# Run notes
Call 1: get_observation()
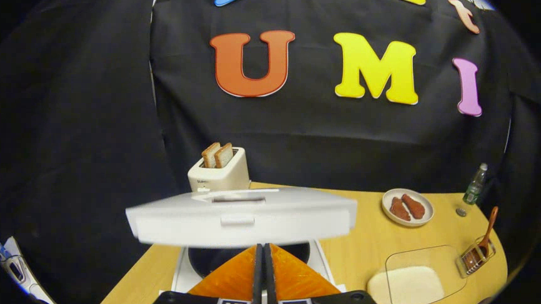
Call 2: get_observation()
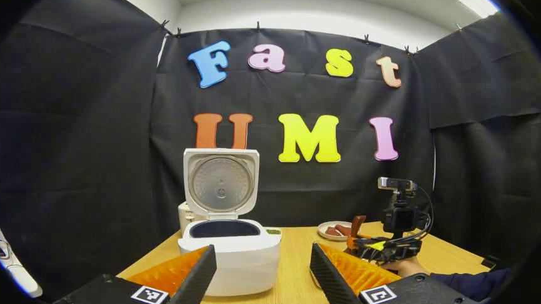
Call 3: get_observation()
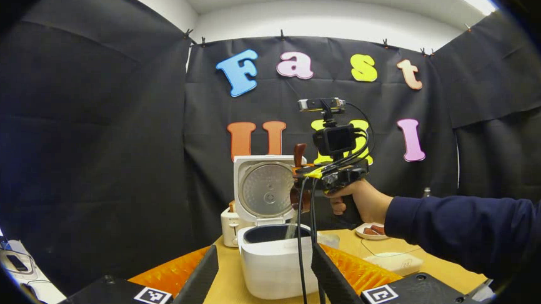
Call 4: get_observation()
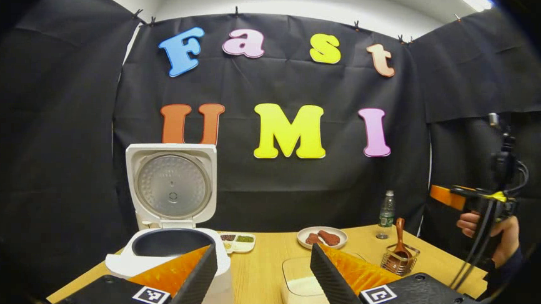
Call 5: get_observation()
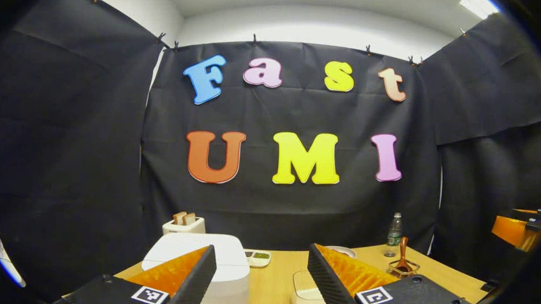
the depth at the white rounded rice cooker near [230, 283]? 27.8 centimeters
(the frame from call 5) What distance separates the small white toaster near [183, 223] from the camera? 67.0 centimeters
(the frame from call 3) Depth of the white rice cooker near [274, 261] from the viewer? 32.3 centimeters
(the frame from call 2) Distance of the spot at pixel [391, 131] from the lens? 99.1 centimeters
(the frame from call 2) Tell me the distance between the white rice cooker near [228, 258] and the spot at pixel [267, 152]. 73.5 centimeters
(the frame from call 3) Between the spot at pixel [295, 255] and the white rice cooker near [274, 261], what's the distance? 4.2 centimeters
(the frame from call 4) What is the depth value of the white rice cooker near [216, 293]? 23.2 centimeters
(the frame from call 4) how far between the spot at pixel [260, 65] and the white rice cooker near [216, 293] 101.5 centimeters
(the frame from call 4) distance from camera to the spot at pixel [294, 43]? 92.2 centimeters
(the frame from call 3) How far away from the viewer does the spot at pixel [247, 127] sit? 107.0 centimeters
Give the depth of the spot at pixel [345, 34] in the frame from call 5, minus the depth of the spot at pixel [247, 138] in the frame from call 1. 41.4 centimeters
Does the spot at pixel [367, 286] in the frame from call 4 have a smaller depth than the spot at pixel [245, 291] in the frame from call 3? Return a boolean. true
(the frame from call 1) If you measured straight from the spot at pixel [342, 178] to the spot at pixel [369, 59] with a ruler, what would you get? 52.3 centimeters
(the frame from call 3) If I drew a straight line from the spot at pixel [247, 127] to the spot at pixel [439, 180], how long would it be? 120.6 centimeters
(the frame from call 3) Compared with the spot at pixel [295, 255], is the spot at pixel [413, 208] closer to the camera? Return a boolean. true
